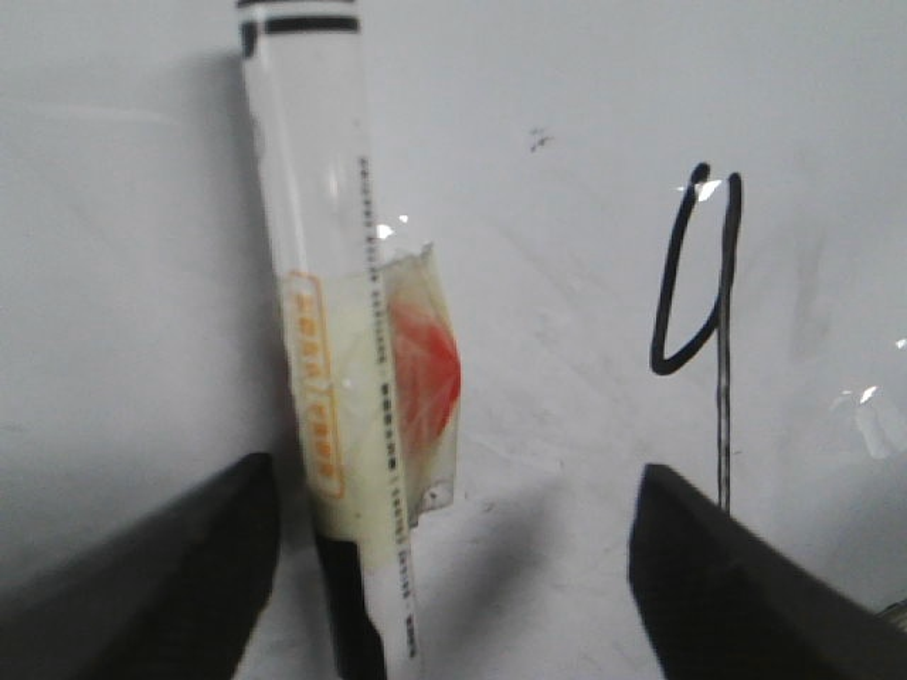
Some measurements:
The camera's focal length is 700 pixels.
Suppose a robot must pull the marker at <303, 74>, not push it, so it lines up with the image centre. Which side of the marker at <303, 74> should the gripper hold, left or right? -> Right.
To tow the marker at <303, 74> closer to the centre of the photo, which side of it should the rope be tied to, right or left? -> Right.
